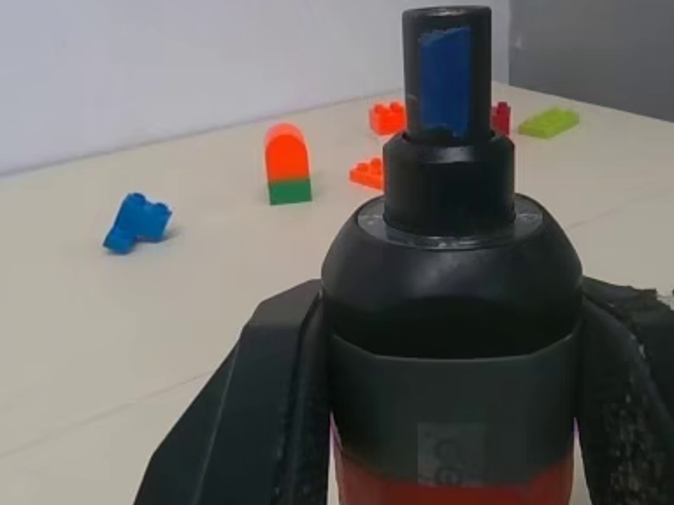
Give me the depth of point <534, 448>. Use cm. 8.2 centimetres
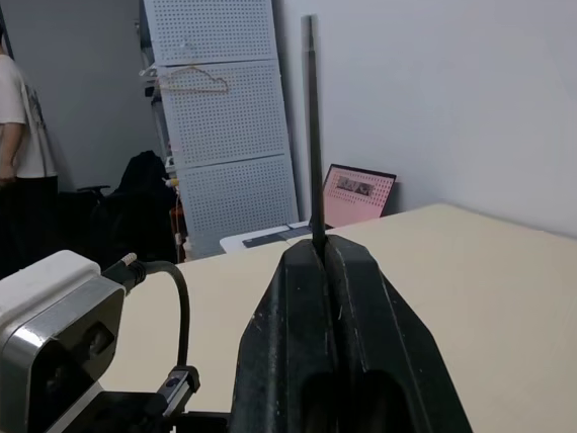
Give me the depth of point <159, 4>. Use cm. 130.1 centimetres
